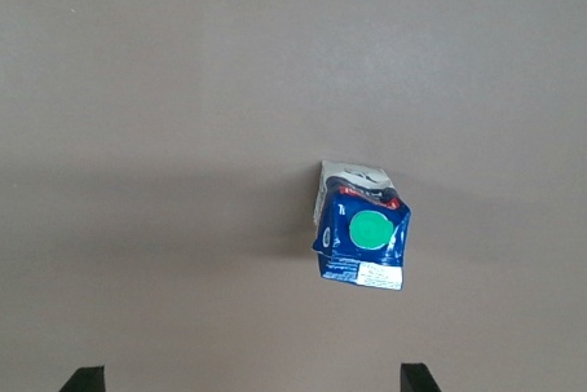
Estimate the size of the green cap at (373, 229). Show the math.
Real size: about 3.7 cm
Edge pixels: (349, 229), (393, 229)
Apparent size = 393 - 349 = 44 px
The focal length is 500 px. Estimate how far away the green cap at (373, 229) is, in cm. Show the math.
Depth = focal length * real size / apparent size = 500 * 3.7 / 44 = 42.0 cm
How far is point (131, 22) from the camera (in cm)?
58.1
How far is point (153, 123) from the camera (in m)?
0.60
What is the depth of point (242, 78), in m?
0.59
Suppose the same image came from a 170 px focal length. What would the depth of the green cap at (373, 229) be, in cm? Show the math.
Depth = focal length * real size / apparent size = 170 * 3.7 / 44 = 14.3 cm
